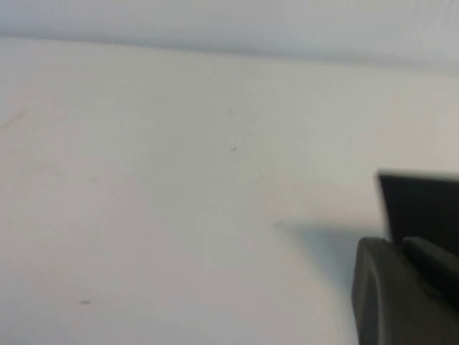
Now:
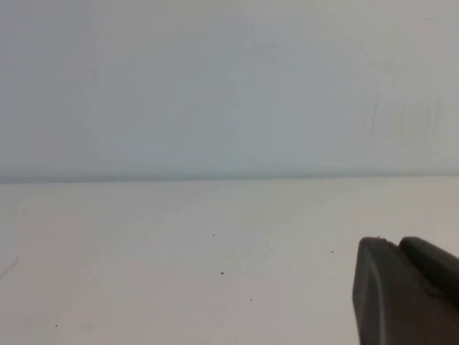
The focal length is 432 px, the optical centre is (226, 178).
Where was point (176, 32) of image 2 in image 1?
out of view
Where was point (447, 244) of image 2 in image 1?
out of view
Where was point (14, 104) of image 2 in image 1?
out of view
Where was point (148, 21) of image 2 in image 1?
out of view
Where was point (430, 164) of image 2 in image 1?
out of view
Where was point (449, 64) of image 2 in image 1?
out of view
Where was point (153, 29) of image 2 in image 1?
out of view
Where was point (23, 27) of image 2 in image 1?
out of view
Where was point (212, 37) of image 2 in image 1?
out of view
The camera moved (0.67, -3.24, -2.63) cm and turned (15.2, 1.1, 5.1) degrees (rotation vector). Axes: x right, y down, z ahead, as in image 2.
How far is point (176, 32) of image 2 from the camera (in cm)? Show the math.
Match in image 1: out of view, so can't triangulate
Depth by eye ≈ 63.2 cm
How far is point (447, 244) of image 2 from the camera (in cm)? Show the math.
Match in image 1: out of view, so can't triangulate
Depth by eye ≈ 52.3 cm
